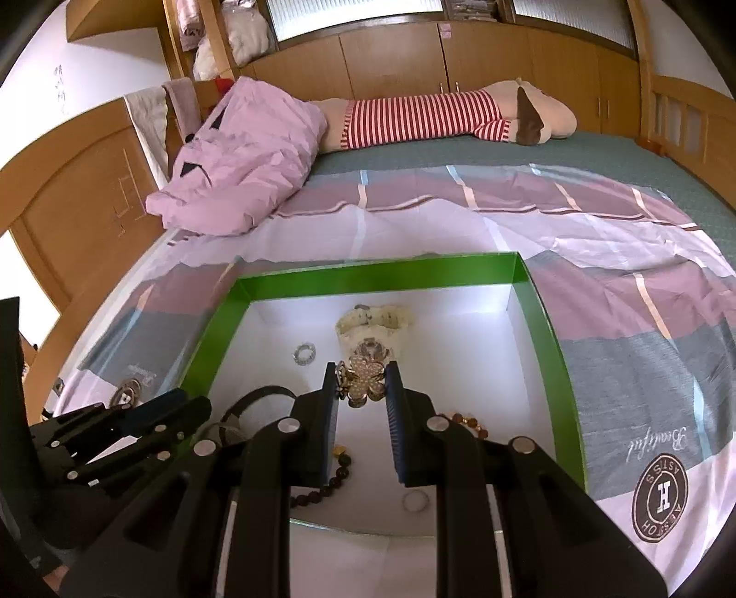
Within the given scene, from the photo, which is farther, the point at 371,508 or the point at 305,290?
the point at 305,290

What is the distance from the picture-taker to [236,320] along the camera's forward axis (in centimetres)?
26.3

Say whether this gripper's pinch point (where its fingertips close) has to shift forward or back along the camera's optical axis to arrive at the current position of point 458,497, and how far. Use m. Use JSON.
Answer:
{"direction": "back", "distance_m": 0.080}

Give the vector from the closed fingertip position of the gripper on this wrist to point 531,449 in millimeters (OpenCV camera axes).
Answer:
(45, 5, -69)

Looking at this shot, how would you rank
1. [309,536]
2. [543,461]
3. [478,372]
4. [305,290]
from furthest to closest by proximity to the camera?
[305,290] → [478,372] → [309,536] → [543,461]

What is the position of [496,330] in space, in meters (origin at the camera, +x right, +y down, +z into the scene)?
(0.124, 0.028, 0.243)

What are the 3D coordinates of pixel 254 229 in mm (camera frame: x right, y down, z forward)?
(-215, -138, 517)

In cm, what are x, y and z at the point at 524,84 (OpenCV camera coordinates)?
(52.3, -69.8, 60.9)

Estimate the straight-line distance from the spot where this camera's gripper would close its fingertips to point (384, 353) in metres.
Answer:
0.102

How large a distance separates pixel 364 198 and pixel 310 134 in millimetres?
331

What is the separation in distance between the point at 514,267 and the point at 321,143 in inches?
30.56

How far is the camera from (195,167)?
533 mm

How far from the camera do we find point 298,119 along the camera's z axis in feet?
2.074

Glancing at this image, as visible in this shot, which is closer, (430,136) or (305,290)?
(305,290)

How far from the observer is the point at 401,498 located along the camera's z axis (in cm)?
16.0

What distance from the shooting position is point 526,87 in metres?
0.602

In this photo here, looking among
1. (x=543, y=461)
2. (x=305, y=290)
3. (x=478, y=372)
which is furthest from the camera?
(x=305, y=290)

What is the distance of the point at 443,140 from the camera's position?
747mm

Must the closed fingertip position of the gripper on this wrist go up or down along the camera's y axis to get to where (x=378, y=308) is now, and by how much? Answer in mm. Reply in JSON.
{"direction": "up", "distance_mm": 28}

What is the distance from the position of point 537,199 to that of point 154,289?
0.715 meters

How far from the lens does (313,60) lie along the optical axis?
0.790m

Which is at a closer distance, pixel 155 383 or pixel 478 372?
pixel 478 372

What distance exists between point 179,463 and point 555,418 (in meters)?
0.190

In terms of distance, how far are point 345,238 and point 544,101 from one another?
818 mm

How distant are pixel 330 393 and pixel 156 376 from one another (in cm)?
32.7

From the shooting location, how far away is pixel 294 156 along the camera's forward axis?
59.2 cm

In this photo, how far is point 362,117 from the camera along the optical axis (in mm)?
759
